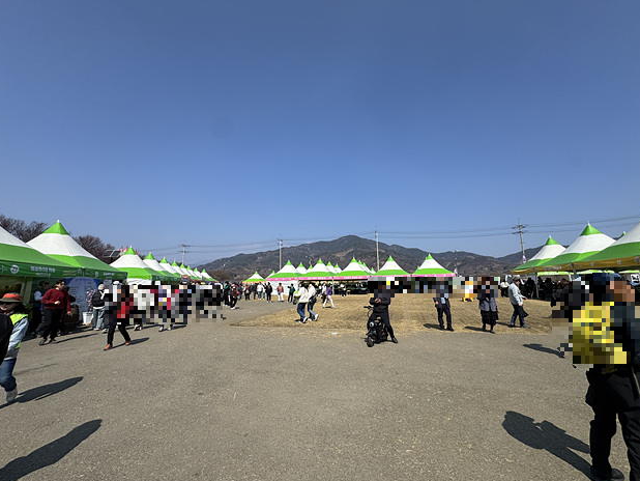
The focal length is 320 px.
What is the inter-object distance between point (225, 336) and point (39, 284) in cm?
948

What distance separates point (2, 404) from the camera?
507cm

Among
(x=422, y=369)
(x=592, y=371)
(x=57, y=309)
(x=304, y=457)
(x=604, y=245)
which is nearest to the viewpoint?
(x=592, y=371)

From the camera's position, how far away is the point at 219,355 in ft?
26.3

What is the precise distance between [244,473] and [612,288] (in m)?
3.72

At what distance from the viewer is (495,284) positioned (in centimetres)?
1038

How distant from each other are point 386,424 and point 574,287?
2.67 m

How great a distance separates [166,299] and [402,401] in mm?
12086

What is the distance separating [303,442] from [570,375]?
532 cm

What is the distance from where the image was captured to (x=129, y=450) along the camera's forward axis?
138 inches

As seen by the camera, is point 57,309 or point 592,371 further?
point 57,309

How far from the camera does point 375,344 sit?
8772 mm

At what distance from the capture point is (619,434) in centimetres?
368

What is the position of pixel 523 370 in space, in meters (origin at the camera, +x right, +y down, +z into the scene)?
(4.04, 2.59, 6.20)

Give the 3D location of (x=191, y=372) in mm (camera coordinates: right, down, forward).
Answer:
(-2644, 2725, 6512)

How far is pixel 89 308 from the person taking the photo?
52.3 ft

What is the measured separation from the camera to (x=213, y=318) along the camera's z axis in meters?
16.4

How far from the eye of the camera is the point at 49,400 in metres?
5.16

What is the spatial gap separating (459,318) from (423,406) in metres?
11.5

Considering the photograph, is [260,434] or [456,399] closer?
[260,434]

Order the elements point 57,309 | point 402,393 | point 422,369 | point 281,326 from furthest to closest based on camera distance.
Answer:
point 281,326 → point 57,309 → point 422,369 → point 402,393

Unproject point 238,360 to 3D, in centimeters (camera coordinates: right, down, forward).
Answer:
(-190, 281, 740)

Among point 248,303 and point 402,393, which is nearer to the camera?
point 402,393
